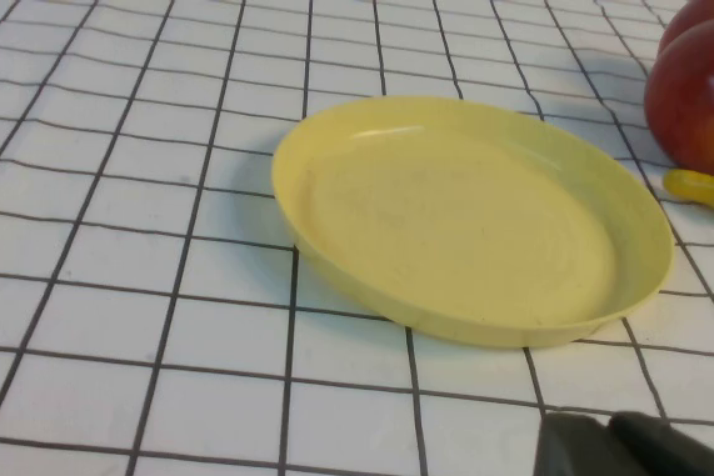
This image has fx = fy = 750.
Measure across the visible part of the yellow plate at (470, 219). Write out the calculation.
Actual span ≈ 18.0 cm
Opposite edges: (271, 180), (672, 267)
Apparent span = √((672 - 271)² + (267 - 180)²) = 410 px
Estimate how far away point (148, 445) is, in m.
0.26
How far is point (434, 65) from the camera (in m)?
0.52
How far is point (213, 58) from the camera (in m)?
0.48
